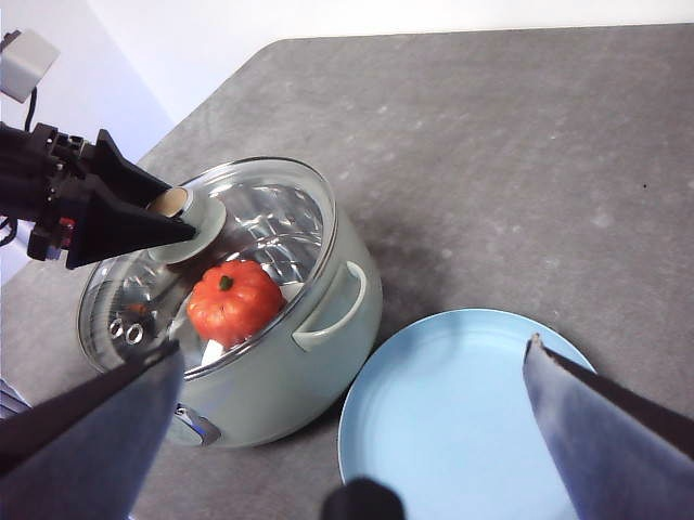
Relative to the jaws, the side-to-side position of the pumpkin is 101 mm to the left.
In this camera frame, the fingers aim at the blue plate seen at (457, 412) once they move down.
Along where the gripper points, the separation between its tips and the blue plate is 204 mm.
In the gripper's forward direction, the gap from the tips to the pumpkin measures 256 mm.
The left/right gap between the gripper fingers and the blue plate measures 81 mm to the right.
